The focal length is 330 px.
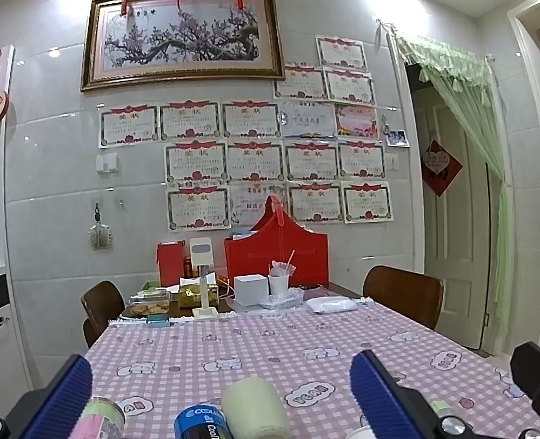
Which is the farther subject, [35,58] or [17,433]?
[35,58]

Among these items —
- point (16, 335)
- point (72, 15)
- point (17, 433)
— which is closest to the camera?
point (17, 433)

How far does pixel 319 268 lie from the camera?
1.339m

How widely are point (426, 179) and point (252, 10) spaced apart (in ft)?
5.659

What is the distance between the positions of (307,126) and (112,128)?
0.901 metres

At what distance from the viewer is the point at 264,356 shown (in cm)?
64.5

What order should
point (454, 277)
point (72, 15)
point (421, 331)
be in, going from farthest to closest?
point (454, 277)
point (72, 15)
point (421, 331)

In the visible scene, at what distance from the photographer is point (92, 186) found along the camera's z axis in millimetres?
1334

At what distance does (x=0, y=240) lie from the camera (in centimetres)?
120.3

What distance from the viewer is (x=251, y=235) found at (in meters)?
1.289

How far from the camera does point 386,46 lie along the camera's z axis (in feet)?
5.457

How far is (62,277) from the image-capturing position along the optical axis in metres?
1.295

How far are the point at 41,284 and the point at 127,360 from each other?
101.1cm

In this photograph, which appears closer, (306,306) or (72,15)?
(306,306)

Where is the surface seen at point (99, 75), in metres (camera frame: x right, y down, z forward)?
(-0.772, -0.715, 1.331)

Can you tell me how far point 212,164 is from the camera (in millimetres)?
1453

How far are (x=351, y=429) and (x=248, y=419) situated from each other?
15.9cm

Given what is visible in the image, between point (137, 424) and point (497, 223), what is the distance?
7.797ft

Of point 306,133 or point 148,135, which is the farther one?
point 306,133

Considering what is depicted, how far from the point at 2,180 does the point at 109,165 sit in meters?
0.568

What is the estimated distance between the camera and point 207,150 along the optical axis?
144.8 centimetres

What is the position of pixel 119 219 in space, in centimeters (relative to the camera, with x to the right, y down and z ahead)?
(-65.7, -1.0, 136.0)

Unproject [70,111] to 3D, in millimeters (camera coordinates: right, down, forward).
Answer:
(-909, -542, 1309)
